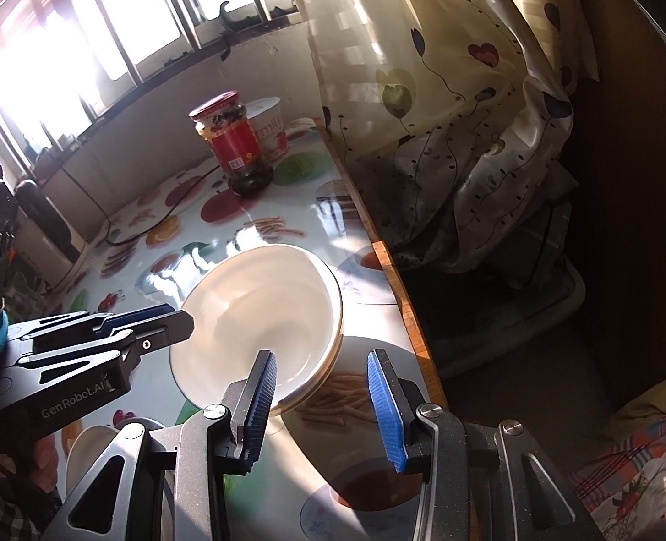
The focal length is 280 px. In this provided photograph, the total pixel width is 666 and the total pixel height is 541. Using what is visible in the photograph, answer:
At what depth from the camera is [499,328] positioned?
0.476m

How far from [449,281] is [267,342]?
1.381ft

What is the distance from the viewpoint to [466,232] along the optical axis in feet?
1.270

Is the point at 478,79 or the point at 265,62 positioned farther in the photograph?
the point at 265,62

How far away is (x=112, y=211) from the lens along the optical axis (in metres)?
0.533

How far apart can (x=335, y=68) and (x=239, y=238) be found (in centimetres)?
30.9

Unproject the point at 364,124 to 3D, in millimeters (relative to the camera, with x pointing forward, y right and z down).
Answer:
(402, 52, -232)

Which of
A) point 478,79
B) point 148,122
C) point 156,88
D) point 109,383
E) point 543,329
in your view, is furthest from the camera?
point 543,329

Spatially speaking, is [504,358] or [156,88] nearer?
[156,88]

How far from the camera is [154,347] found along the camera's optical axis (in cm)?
12.9

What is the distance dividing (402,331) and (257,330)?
101mm

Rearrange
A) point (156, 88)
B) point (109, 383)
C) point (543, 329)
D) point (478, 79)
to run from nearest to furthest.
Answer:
point (109, 383) < point (478, 79) < point (156, 88) < point (543, 329)

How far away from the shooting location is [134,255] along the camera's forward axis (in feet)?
1.169

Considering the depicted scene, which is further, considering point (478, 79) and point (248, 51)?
point (248, 51)

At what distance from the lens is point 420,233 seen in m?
0.437

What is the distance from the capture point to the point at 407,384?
0.094 meters

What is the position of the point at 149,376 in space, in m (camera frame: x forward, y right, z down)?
(0.210, -0.172, 0.099)

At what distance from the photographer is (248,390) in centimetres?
8.7

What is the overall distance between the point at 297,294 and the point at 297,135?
0.375 m

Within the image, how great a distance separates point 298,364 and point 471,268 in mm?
357

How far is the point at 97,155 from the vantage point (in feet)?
1.423

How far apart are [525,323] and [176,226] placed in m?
0.660

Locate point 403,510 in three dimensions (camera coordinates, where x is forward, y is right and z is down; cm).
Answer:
(11.1, 4.2, 13.3)
